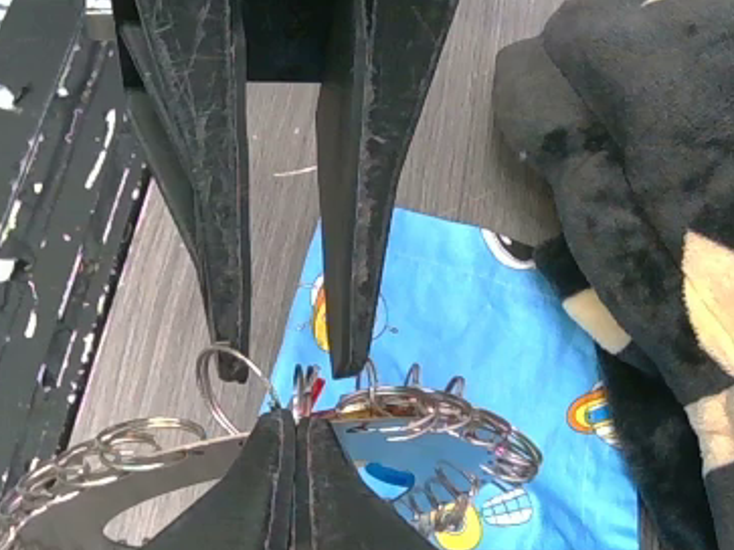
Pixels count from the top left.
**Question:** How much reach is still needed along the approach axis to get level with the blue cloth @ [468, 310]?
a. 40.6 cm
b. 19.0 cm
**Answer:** b

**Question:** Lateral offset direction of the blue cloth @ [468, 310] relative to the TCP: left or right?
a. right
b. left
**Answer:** a

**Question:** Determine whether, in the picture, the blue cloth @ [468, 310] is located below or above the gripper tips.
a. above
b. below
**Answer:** a

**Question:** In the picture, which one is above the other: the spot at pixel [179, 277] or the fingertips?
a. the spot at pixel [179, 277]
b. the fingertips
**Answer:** a

